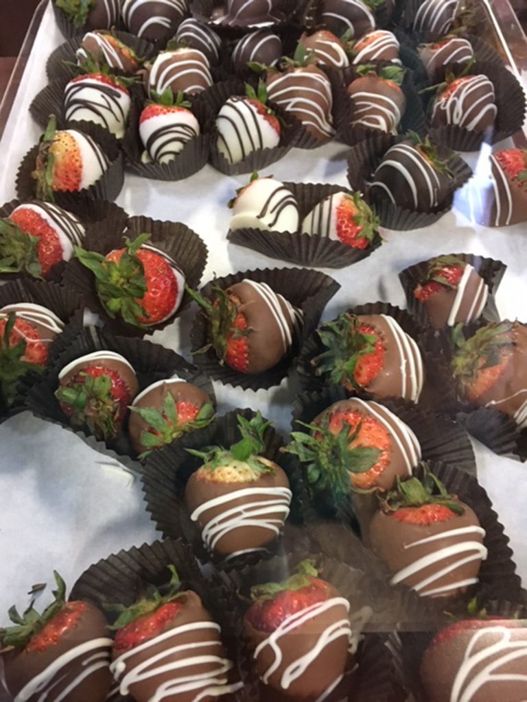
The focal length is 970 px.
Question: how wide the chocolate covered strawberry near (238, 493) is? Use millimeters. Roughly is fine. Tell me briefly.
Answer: 40 mm

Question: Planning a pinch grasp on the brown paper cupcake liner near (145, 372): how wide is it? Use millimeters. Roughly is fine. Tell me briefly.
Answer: 71 mm or so.

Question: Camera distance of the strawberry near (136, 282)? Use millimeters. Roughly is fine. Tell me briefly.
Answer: I'd say 434 mm.

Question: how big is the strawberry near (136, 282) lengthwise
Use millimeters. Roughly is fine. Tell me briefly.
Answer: It measures roughly 53 mm.

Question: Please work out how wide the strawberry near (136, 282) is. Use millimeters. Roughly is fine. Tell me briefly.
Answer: It measures about 37 mm.

